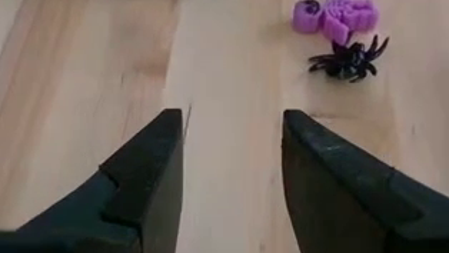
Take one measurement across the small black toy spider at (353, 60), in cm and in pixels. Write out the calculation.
Actual size ≈ 2.9 cm
Opposite edges: (309, 68), (379, 56)
Apparent size = √((379 - 309)² + (68 - 56)²) = 71 px
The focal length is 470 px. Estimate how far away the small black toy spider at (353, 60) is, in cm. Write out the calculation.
Distance = focal length · actual size / apparent size = 470 · 2.9 / 71 = 19.2 cm
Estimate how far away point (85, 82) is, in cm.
19.2
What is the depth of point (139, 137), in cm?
8.9
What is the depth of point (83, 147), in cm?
17.4
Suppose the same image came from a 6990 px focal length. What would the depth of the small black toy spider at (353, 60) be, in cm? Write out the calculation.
Distance = focal length · actual size / apparent size = 6990 · 2.9 / 71 = 285.5 cm
